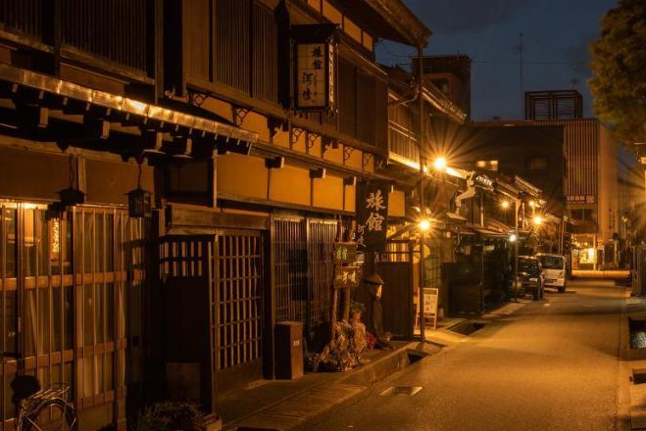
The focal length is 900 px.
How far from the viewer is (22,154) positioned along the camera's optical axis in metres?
11.6

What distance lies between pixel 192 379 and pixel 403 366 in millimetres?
10198

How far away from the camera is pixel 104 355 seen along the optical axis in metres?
13.2

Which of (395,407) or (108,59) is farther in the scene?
(395,407)

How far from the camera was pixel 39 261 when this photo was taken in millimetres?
11893

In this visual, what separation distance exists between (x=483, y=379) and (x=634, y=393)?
11.7 ft

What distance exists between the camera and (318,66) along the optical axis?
1928cm

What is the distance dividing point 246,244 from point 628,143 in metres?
21.9

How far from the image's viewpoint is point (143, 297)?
14.1 m

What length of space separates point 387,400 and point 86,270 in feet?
22.9

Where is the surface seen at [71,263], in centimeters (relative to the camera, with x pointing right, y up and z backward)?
(-331, -65, -1247)

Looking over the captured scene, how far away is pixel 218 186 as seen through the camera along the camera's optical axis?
16.4 m

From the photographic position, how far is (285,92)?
19.4 meters

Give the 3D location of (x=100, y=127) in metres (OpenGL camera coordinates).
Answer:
(-2.78, 1.11, -11.84)

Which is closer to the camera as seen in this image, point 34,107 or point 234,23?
point 34,107

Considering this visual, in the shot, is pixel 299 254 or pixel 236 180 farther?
pixel 299 254

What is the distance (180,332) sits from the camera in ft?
45.6

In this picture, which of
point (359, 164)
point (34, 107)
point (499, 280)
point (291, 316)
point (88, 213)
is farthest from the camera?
point (499, 280)

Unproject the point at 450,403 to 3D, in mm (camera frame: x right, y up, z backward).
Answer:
(2396, -3531, -16706)

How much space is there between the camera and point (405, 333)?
26437 millimetres

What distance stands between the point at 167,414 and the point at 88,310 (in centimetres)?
181

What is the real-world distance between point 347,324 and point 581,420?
7821 millimetres

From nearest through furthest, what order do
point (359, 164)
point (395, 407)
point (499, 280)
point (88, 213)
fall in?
point (88, 213) → point (395, 407) → point (359, 164) → point (499, 280)
